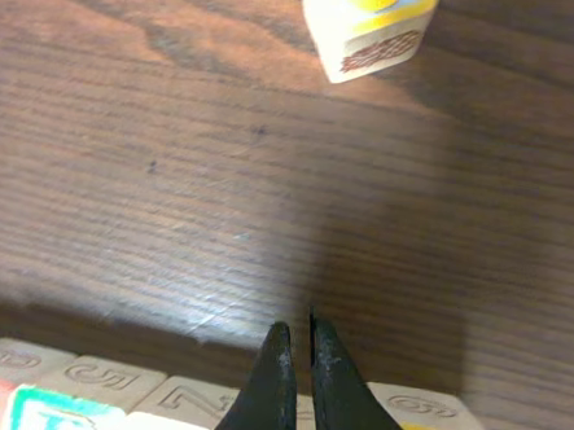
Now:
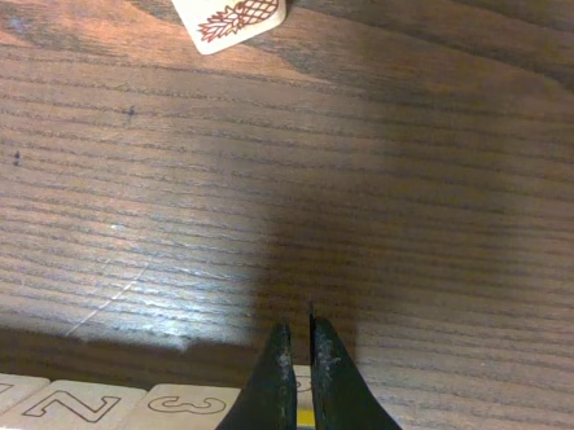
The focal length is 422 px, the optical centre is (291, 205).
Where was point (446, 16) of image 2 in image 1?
[571, 61]
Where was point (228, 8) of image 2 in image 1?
[374, 45]
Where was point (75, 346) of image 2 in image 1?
[192, 346]
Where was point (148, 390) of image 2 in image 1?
hidden
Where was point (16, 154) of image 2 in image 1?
[152, 162]
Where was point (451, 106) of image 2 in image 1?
[571, 149]
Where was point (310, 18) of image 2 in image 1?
[438, 56]
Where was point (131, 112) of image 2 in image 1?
[261, 131]
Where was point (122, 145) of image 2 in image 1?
[250, 162]
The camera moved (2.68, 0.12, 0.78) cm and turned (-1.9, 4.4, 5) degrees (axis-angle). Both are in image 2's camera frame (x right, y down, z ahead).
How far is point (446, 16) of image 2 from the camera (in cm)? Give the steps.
Same point in image 1: (571, 61)
Lens distortion: small
With the camera's turn undone = (571, 61) rotated by (1.9, -4.4, -5) degrees = (516, 30)
Shift in x = 516 − 446 = 70 px
Pixels from centre = 516 − 291 = 225 px
Depth = (focal length × move right − pixels from centre × move ahead) / shift = (422 × 2.68 − 225 × 0.78) / 70 = (1130.96 − 175.5) / 70 = 955.46 / 70 = 13.6 cm
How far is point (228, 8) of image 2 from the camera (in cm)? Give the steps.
Same point in image 1: (374, 45)
Lens distortion: small
With the camera's turn undone = (374, 45) rotated by (1.9, -4.4, -5) degrees = (327, 25)
Shift in x = 327 − 228 = 99 px
Pixels from centre = 327 − 291 = 36 px
Depth = (focal length × move right − pixels from centre × move ahead) / shift = (422 × 2.68 − 36 × 0.78) / 99 = (1130.96 − 28.08) / 99 = 1102.88 / 99 = 11.1 cm
